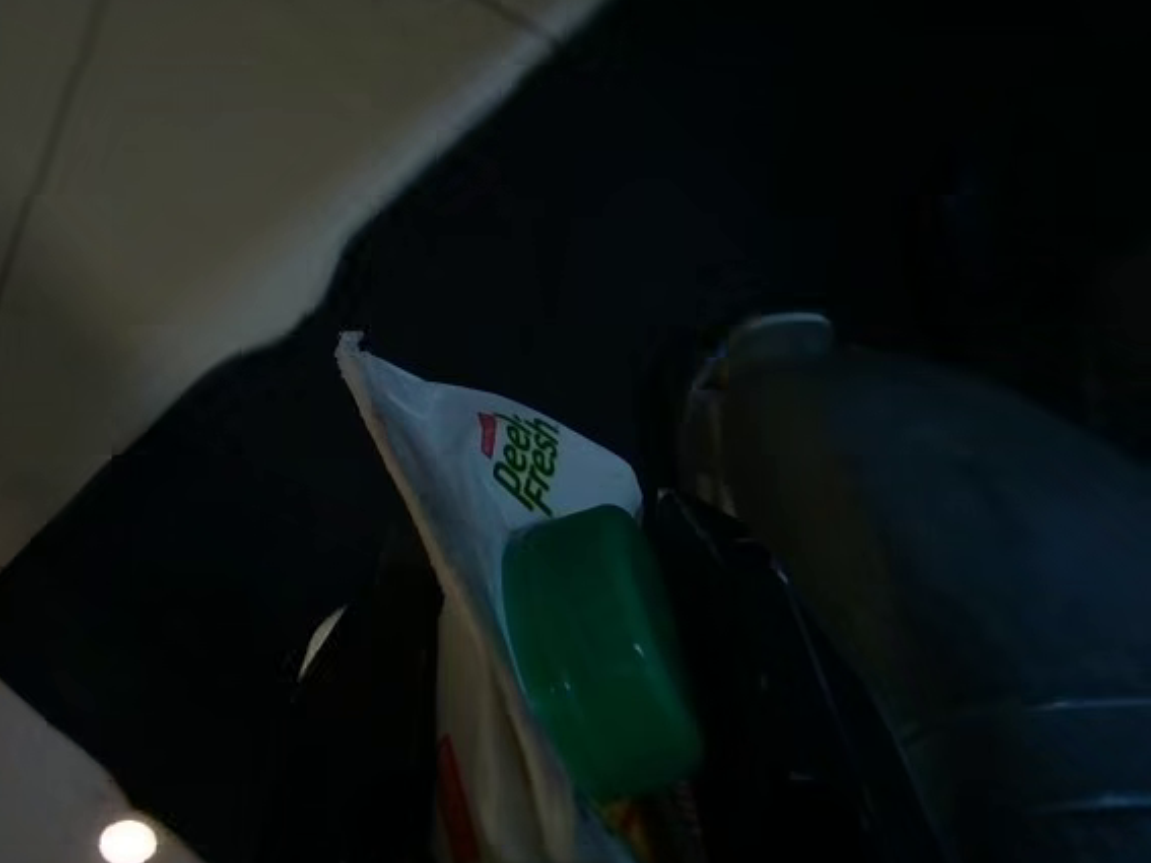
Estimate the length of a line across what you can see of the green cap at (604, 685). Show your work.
True span ≈ 2.6 cm
Opposite edges: (562, 517), (632, 795)
Apparent span = √((632 - 562)² + (795 - 517)²) = 287 px
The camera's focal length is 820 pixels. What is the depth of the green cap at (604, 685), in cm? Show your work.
Distance from the camera = focal length × true span / apparent span = 820 × 2.6 / 287 = 7.4 cm
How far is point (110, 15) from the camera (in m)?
0.666
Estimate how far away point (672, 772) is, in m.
0.072
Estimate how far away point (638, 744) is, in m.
0.071
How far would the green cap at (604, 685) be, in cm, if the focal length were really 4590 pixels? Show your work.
Distance from the camera = focal length × true span / apparent span = 4590 × 2.6 / 287 = 41.6 cm
